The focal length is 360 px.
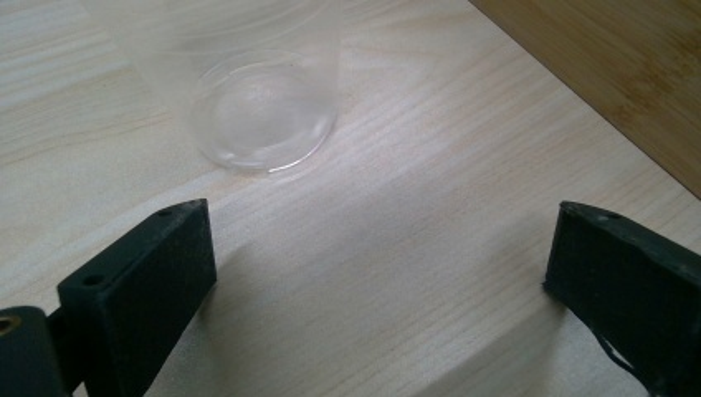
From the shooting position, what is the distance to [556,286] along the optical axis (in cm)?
9.1

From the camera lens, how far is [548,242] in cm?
10.2

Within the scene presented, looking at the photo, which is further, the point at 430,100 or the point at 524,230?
the point at 430,100

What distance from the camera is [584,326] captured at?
0.09 m

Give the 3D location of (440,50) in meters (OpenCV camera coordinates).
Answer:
(0.034, -0.056, 0.136)

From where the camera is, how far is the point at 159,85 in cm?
12.8

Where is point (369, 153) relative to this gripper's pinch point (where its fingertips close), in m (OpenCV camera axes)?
(-0.004, -0.022, 0.003)

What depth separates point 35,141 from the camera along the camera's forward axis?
11.9cm

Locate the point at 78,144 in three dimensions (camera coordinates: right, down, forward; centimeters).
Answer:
(-9.1, -1.8, 11.8)

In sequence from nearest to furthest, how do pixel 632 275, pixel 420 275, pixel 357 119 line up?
1. pixel 632 275
2. pixel 420 275
3. pixel 357 119

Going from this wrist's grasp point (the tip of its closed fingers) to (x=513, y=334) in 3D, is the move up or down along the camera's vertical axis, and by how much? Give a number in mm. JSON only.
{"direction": "down", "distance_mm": 28}

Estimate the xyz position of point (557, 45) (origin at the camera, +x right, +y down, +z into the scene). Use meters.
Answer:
(0.072, -0.053, 0.124)

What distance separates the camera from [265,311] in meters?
0.09

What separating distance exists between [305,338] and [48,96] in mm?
126

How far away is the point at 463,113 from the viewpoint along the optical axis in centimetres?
12.3

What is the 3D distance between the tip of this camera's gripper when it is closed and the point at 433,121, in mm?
39

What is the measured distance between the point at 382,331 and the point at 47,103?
0.456 feet

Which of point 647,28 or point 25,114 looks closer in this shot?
point 647,28

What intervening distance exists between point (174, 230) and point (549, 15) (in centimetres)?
13.4

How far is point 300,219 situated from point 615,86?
0.11m

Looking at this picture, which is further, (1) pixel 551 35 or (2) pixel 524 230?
(1) pixel 551 35

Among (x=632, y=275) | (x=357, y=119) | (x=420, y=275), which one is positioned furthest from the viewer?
(x=357, y=119)

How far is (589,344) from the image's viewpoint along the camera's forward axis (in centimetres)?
9.0

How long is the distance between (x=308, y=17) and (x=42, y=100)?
102 millimetres

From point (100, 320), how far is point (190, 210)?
0.03 m

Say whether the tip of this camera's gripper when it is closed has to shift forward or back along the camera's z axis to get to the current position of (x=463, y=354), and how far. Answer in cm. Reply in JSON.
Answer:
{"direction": "back", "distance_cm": 2.4}

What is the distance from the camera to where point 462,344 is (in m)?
0.09
